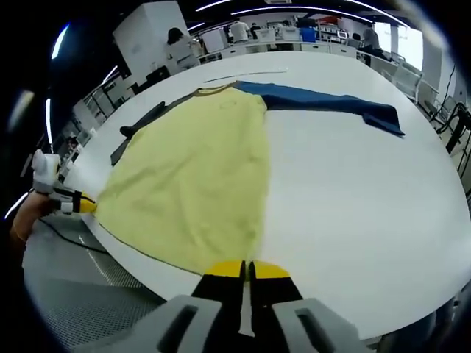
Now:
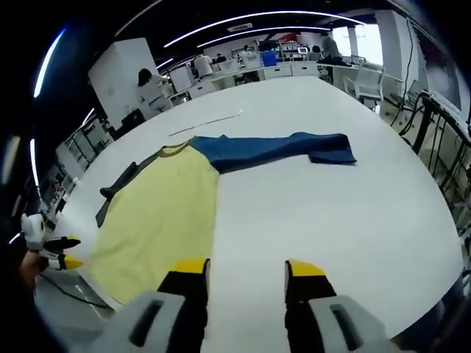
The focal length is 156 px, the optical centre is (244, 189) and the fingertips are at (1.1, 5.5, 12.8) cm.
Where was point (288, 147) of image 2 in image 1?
[342, 103]
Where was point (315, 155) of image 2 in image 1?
[369, 117]
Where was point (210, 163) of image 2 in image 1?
[261, 96]
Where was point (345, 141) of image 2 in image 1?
[394, 114]
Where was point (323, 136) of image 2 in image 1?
[374, 103]
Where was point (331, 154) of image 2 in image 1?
[382, 121]
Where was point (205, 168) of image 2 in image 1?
[254, 102]
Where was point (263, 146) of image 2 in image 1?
[316, 97]
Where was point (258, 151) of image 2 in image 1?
[312, 98]
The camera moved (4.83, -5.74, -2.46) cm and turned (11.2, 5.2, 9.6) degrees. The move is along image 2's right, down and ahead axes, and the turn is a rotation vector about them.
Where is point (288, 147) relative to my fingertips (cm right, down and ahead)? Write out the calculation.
Match in image 1: (342, 103)
Lens distortion: too large to triangulate
Estimated depth ≈ 26.6 cm
Right of the camera ≈ 8.1 cm
Down from the camera ≈ -7.6 cm
Offset = (right, down, depth) - fingertips = (8.1, -7.6, 26.6) - (1.1, 5.5, 12.8) = (7.0, -13.1, 13.8) cm
Would the fingertips close on that exact spot? no
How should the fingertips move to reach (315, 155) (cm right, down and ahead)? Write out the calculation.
Match in image 1: (369, 117)
Lens distortion: too large to triangulate
Estimated depth ≈ 24.4 cm
Right of the camera ≈ 12.3 cm
Down from the camera ≈ -5.8 cm
Offset = (right, down, depth) - fingertips = (12.3, -5.8, 24.4) - (1.1, 5.5, 12.8) = (11.2, -11.3, 11.6) cm
Would the fingertips close on that exact spot? no
